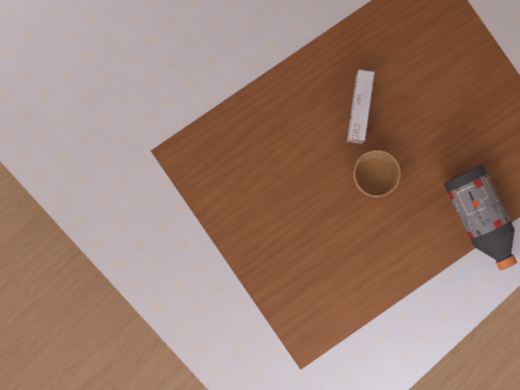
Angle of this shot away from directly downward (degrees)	4
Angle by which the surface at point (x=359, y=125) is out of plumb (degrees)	90
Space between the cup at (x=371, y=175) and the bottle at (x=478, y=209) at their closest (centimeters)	7.0
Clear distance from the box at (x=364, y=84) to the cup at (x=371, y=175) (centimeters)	1.9
